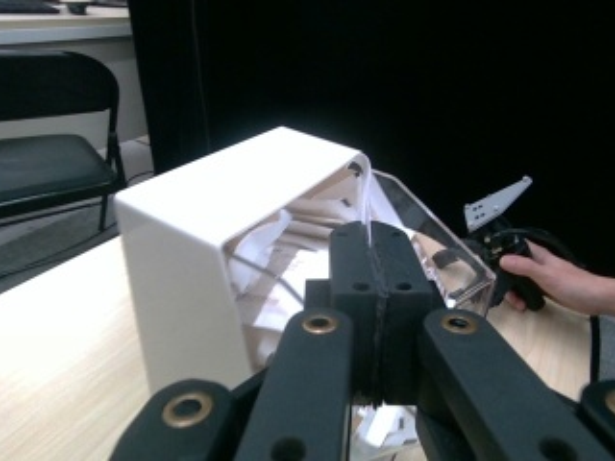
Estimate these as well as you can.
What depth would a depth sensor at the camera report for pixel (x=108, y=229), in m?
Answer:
~1.672 metres
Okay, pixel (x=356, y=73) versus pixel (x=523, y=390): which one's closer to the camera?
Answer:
pixel (x=523, y=390)
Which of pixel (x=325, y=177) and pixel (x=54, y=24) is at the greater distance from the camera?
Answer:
pixel (x=54, y=24)
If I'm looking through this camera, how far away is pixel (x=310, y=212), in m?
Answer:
~0.254 metres
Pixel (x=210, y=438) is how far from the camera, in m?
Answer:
~0.051 metres
